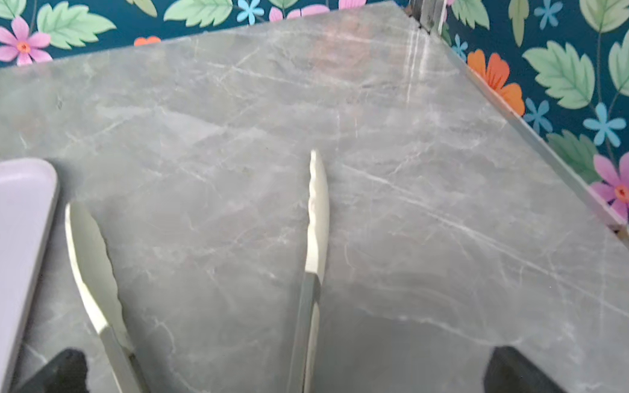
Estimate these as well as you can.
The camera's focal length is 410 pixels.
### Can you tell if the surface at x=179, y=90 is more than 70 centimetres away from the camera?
no

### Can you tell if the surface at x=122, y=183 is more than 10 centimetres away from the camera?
yes

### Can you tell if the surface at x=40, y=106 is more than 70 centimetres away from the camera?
no

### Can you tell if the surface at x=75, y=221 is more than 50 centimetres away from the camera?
no

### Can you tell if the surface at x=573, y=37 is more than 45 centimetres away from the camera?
no

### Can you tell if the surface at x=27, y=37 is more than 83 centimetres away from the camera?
no

